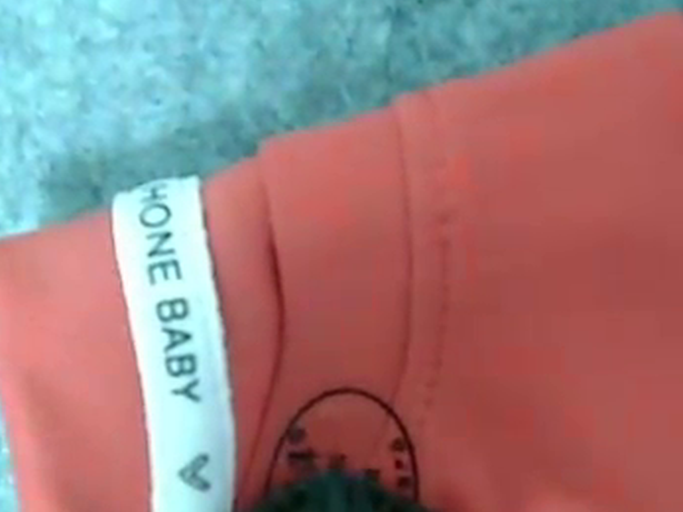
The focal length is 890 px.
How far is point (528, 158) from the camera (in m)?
0.109
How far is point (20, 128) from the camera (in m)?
0.120
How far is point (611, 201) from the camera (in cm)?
11.0
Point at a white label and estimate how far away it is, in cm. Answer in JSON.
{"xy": [156, 219], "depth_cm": 11.0}
